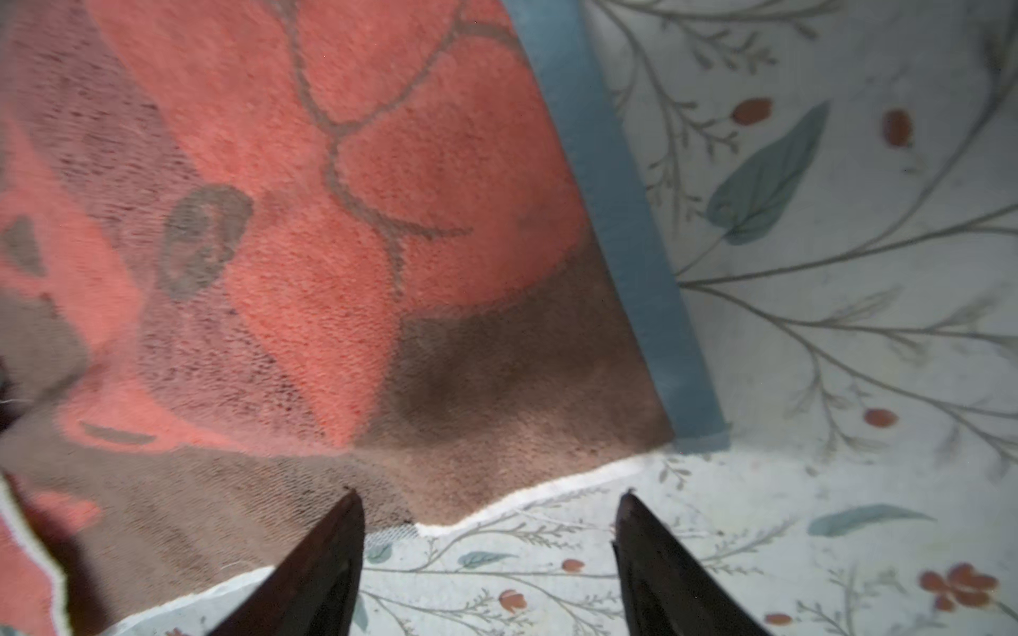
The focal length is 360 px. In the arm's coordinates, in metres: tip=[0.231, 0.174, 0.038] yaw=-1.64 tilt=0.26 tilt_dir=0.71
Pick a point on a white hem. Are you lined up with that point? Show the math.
White hem: pixel (528, 496)
Where the gripper would land: (503, 440)
Offset right in the image: about 0.010 m
Offset up in the image: about -0.021 m
Image right, in the arm's axes = (cos(yaw), sin(yaw)) = (cos(-1.64), sin(-1.64)) = (-0.069, -0.998)
Image up, in the arm's axes = (-sin(yaw), cos(yaw)) = (0.998, -0.069)
Move = offset right * image right + offset up * image up = 0.010 * (-0.069, -0.998) + (-0.021) * (0.998, -0.069) = (-0.022, -0.009) m
New position = tip + move = (0.231, 0.174) + (-0.022, -0.009) = (0.209, 0.165) m
Distance to move = sqrt((-0.022)^2 + (-0.009)^2) = 0.024 m
Lined up (within 0.02 m)? 0.024 >= 0.02, so no
